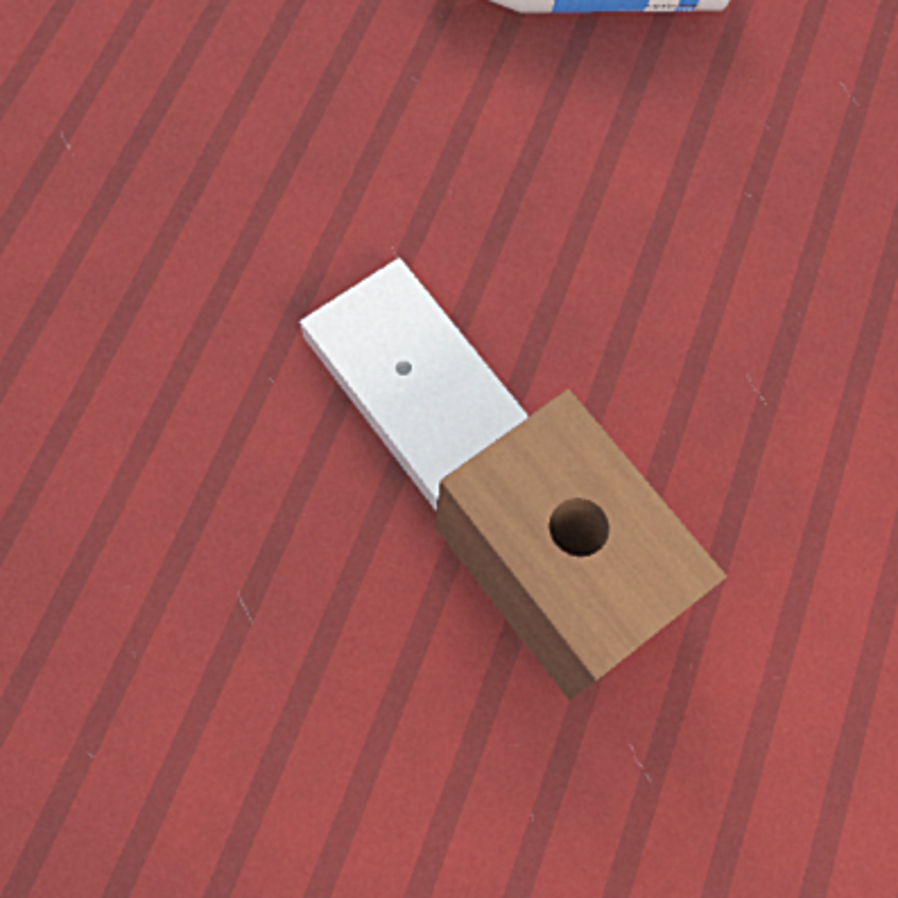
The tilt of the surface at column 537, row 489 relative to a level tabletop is 0°.
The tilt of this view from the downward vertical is 19°.
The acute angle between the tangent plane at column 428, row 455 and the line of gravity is 90°.
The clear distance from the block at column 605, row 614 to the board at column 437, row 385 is 0.5 cm.
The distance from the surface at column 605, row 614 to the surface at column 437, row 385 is 13.4 cm.
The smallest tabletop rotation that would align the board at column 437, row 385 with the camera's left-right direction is 53°.
